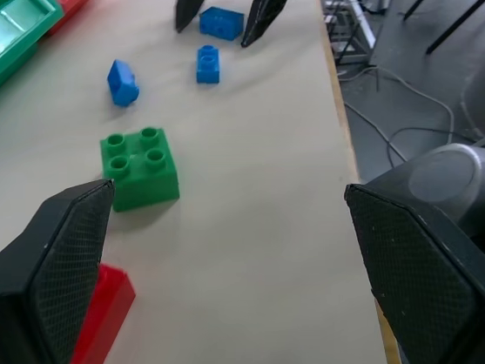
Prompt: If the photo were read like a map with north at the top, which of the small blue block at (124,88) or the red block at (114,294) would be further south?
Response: the red block

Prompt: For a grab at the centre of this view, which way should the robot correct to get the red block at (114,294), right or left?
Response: left

